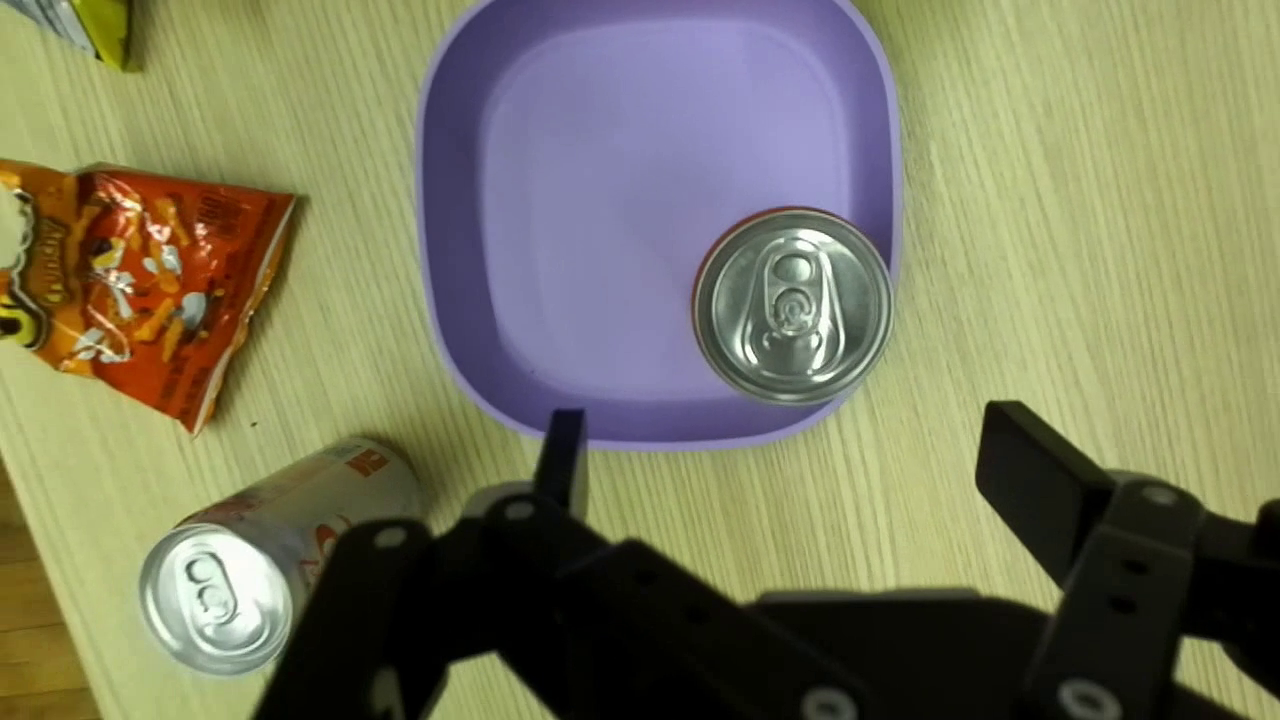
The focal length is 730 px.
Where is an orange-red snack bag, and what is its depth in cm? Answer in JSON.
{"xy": [191, 289], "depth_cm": 30.3}
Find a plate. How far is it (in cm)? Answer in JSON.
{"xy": [641, 151], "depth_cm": 30.6}
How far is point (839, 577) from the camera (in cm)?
32.3
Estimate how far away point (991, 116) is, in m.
0.290
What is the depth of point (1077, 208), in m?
0.290
